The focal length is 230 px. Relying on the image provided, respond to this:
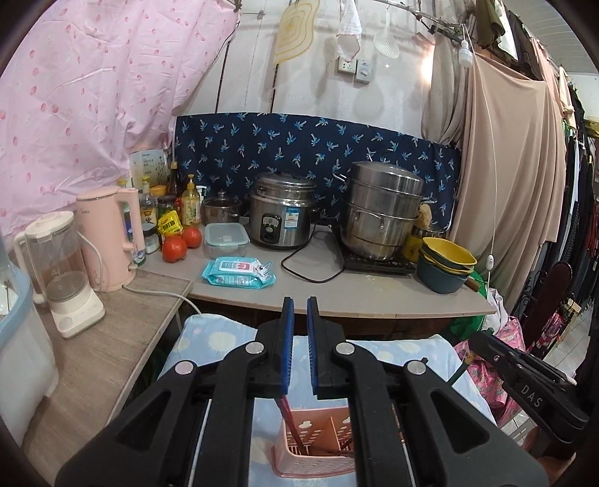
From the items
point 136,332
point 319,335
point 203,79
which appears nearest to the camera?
point 319,335

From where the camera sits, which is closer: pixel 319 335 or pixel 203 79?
pixel 319 335

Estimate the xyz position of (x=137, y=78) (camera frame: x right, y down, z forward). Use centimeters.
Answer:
(-60.4, -61.1, 52.2)

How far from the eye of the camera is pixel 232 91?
0.94m

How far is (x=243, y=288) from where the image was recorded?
23.89 inches

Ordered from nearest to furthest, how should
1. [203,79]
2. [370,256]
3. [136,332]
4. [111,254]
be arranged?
[136,332], [111,254], [370,256], [203,79]

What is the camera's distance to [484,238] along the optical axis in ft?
3.13

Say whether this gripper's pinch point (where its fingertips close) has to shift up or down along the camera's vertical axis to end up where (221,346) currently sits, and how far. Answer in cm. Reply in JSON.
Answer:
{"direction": "down", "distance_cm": 18.1}

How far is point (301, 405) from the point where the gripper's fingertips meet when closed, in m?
0.32

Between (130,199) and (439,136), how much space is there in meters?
1.31

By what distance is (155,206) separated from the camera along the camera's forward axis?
0.76 meters

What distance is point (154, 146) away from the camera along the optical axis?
835 mm

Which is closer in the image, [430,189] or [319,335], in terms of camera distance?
[319,335]

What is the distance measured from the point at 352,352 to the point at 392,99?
127.5cm

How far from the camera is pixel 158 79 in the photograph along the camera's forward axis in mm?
600

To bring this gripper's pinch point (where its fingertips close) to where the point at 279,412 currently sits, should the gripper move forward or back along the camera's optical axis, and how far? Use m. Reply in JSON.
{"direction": "forward", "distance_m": 0.180}

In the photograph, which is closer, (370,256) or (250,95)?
(370,256)

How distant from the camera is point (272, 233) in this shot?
80.0 cm

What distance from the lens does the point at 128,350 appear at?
30.5cm

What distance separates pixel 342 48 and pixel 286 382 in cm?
106.7

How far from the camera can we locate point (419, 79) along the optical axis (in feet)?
2.98

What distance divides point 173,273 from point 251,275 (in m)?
0.24

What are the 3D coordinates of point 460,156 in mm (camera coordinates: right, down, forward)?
(828, -446, 916)

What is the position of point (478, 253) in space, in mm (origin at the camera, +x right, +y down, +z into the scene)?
(1002, 57, 1010)

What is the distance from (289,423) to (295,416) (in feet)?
0.05

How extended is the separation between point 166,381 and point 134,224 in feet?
1.71

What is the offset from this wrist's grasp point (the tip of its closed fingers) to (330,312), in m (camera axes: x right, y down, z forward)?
(0.079, 0.143, 0.441)
